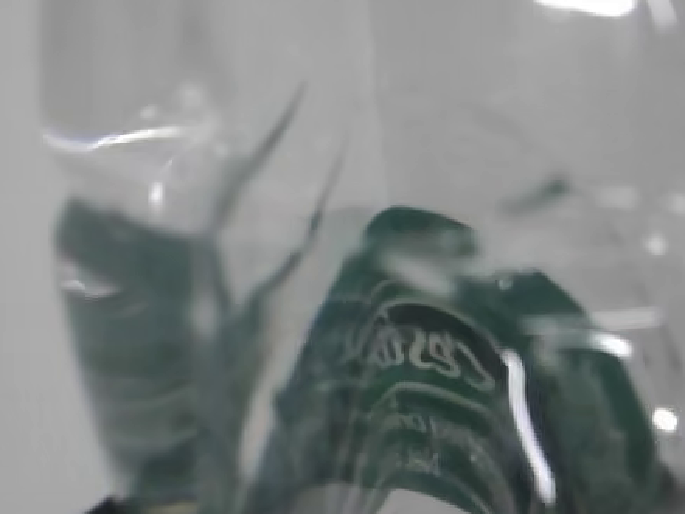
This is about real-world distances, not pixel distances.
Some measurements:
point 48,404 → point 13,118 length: 0.119 metres
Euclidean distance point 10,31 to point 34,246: 0.086 metres
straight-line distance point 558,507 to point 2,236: 0.269 metres
